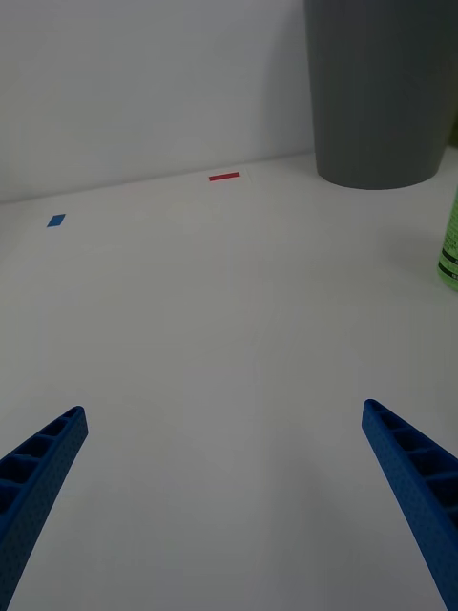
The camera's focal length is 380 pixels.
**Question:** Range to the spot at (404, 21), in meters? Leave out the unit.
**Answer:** 0.341

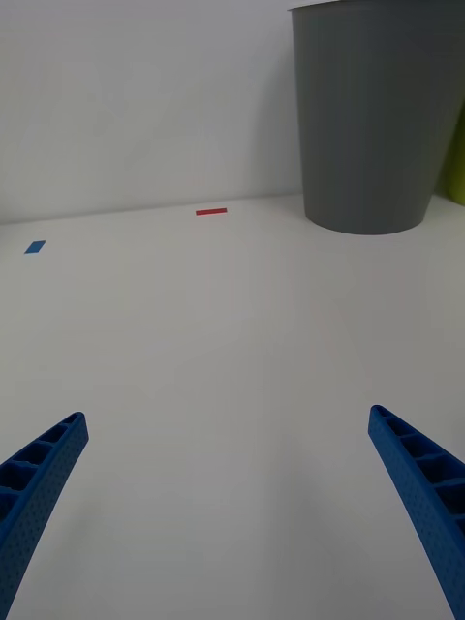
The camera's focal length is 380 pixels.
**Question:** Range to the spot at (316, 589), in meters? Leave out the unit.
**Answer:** 0.171

